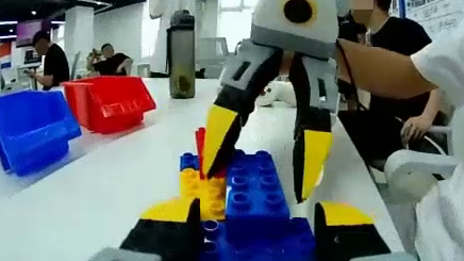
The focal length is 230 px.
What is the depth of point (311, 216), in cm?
15.0
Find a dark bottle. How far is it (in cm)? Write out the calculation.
Position in the image: (181, 54)
Edges: (167, 54), (195, 54)
Size in pixels = 195 - 167 = 28 px
Actual size ≈ 7.6 cm
Distance from the camera = focal length × actual size / size in pixels = 230 × 7.6 / 28 = 62.4 cm
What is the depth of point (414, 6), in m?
1.746
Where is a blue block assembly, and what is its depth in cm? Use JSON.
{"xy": [255, 235], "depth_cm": 10.3}
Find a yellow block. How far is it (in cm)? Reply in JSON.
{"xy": [195, 188], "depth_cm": 14.7}
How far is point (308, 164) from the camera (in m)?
0.135
